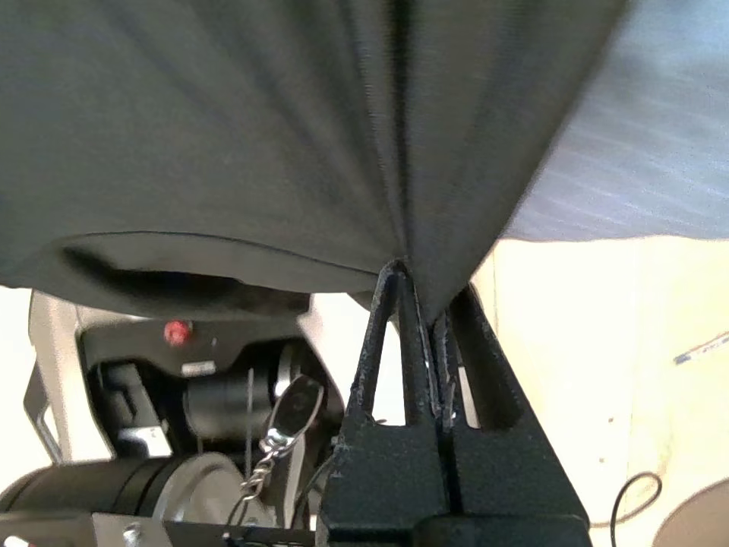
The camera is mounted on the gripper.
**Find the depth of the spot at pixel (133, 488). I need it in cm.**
37.0 cm.

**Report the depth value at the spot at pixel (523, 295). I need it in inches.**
26.4 in.

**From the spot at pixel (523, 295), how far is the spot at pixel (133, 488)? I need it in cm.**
51.1 cm.

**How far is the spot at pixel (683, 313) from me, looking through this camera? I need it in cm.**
61.8 cm.

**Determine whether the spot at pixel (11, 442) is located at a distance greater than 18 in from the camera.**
Yes.

